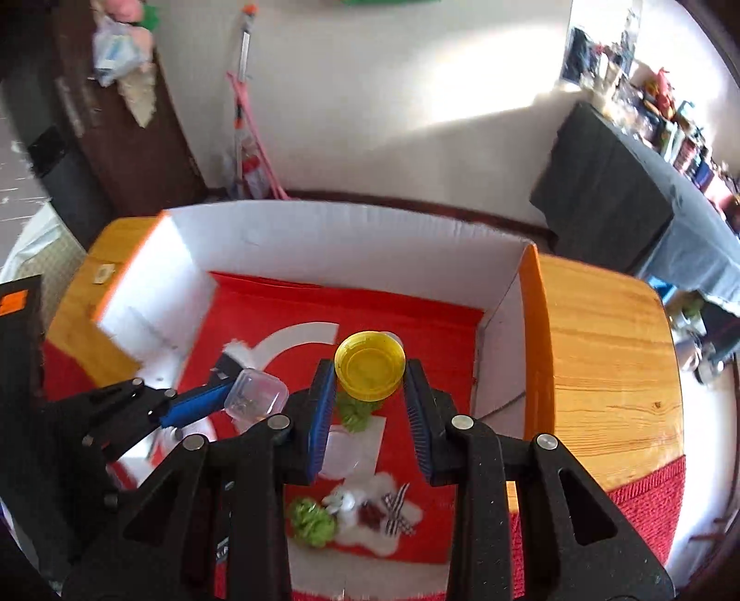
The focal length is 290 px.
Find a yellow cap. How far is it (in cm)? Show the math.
Pixel: (370, 372)
Endpoints: (364, 331), (376, 402)
Apparent span = √((376 − 364)² + (402 − 331)²) = 72 px
Actual span ≈ 3.2 cm
Depth = focal length × actual span ÷ apparent span = 290 × 3.2 ÷ 72 = 12.9 cm
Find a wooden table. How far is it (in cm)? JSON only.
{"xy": [606, 351], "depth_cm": 22.1}
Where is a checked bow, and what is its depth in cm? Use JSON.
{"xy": [396, 512], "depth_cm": 14.5}
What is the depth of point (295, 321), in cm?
24.9
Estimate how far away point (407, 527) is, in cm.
13.7
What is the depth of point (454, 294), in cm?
21.0
